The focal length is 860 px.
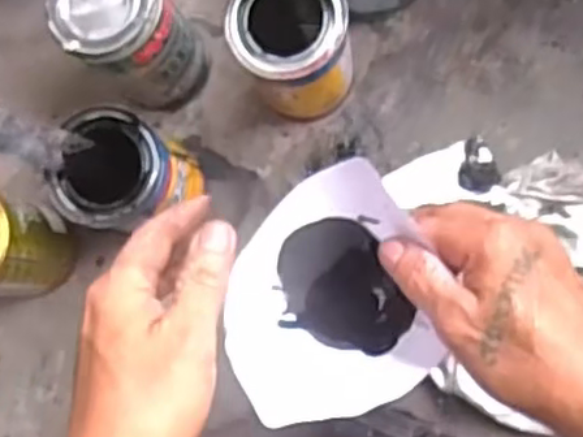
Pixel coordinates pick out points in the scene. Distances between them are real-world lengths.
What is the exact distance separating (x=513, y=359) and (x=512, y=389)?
0.01 metres

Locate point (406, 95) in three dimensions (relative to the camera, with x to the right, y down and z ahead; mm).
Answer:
(85, -91, 632)

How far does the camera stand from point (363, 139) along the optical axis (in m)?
0.64

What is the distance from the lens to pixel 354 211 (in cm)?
45.0

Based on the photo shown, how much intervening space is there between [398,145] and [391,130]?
0.040 feet

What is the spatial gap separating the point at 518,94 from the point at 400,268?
0.25m

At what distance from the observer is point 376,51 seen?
636 mm

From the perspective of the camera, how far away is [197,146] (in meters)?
0.65

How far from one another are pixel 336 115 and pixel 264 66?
122mm

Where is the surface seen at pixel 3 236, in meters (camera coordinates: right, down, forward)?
(-0.178, 0.011, 0.534)

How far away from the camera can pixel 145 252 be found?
409 mm

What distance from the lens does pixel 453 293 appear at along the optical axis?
0.40 meters

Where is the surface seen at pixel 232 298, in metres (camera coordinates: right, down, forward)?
(-0.031, 0.042, 0.456)

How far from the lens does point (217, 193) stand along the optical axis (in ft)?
2.14

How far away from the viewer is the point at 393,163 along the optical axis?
2.069 feet

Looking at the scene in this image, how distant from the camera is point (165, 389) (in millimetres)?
365
